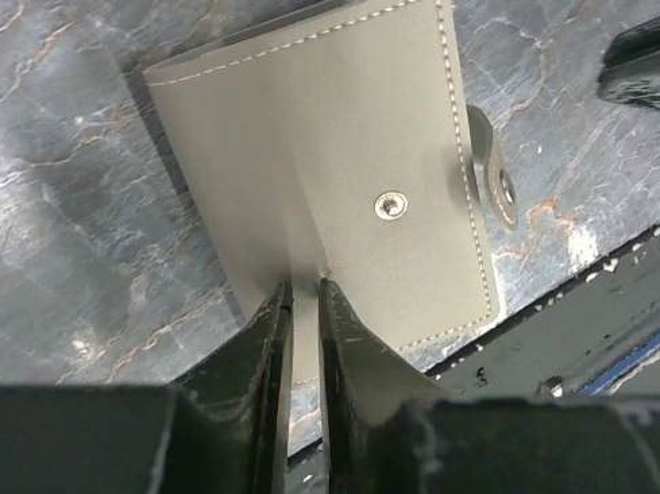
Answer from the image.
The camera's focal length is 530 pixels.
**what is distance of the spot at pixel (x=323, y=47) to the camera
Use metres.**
I'd estimate 0.119 metres.

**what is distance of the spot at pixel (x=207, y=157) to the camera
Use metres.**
I'd estimate 0.129 metres.

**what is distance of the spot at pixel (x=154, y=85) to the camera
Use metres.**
I'd estimate 0.121 metres.

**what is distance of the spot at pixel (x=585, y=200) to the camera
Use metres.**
I'd estimate 0.219 metres.

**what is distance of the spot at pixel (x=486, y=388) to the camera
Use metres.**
I'd estimate 0.227 metres.

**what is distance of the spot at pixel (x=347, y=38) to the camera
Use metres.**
I'd estimate 0.119 metres.

